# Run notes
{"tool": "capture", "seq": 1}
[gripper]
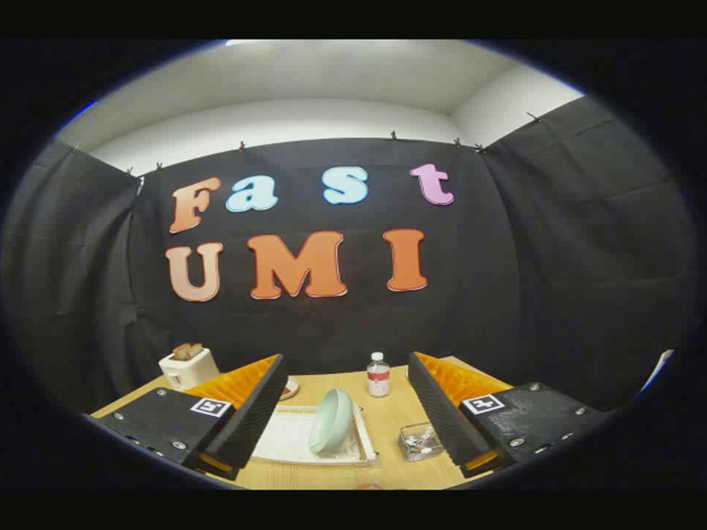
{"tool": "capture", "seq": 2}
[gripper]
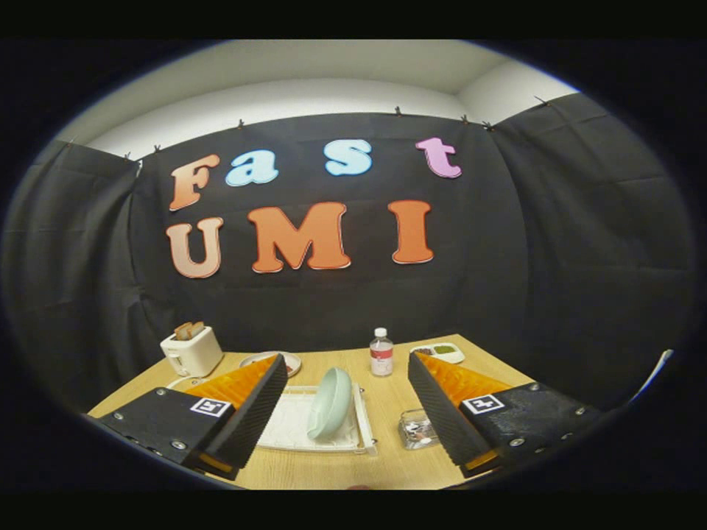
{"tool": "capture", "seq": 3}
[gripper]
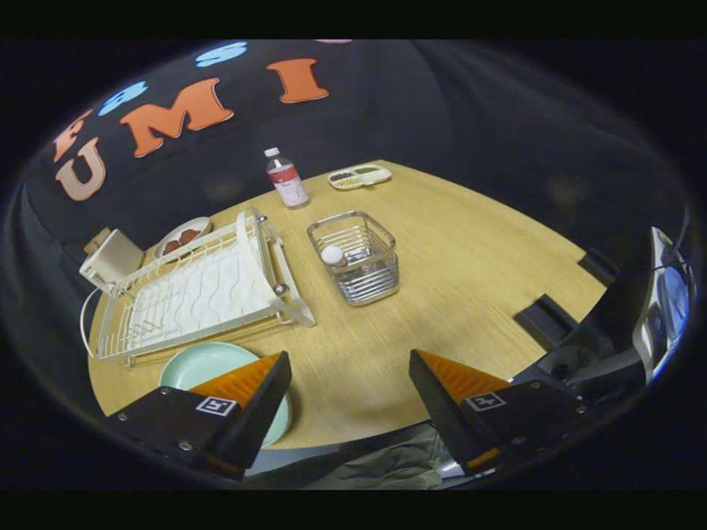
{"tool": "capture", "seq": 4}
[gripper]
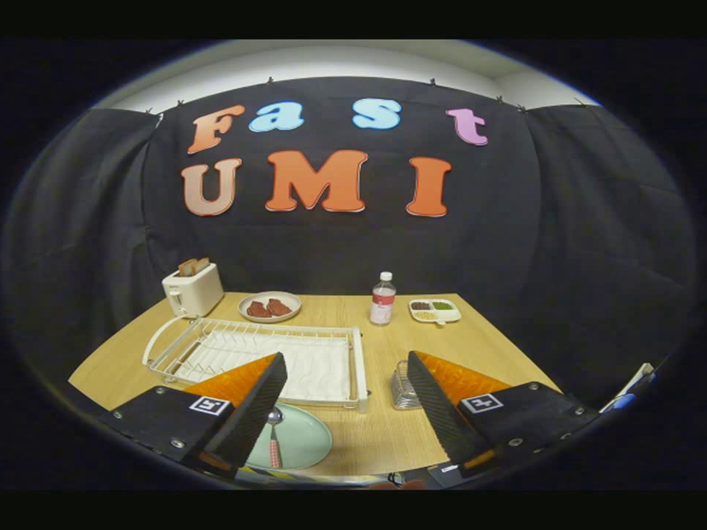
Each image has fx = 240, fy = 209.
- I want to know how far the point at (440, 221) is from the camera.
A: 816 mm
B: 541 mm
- A
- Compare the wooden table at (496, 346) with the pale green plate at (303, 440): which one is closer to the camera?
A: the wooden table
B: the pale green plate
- B
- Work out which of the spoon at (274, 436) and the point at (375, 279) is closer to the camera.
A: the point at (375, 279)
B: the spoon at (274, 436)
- B
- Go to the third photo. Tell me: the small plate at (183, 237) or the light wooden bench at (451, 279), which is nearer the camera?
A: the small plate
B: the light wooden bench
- B
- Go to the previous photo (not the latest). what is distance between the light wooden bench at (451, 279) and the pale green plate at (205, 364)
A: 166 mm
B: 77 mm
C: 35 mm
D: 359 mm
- D
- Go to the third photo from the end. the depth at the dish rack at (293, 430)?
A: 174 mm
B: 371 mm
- B
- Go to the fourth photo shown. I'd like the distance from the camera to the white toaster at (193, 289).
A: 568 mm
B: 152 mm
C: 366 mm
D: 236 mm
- A
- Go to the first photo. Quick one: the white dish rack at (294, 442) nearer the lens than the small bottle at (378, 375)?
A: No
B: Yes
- B
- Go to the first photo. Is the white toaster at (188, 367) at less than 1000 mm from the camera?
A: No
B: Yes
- B
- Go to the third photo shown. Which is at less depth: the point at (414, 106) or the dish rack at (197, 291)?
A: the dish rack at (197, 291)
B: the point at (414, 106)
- A
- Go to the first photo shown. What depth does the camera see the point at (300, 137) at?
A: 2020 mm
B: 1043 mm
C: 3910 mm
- B
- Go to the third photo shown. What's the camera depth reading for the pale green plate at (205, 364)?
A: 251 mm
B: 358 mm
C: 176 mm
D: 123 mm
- A
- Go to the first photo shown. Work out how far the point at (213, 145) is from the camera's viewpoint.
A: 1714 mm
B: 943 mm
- B
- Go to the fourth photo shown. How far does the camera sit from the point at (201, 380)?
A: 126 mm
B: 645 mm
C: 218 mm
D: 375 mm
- D
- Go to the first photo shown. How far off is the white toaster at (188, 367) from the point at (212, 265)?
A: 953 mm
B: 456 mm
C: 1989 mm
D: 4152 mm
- B
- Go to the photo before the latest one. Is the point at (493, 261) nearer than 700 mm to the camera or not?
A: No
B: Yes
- B
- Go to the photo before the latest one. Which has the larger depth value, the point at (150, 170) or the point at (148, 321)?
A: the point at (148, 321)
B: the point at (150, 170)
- B
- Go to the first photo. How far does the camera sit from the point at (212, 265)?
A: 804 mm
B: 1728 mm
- A
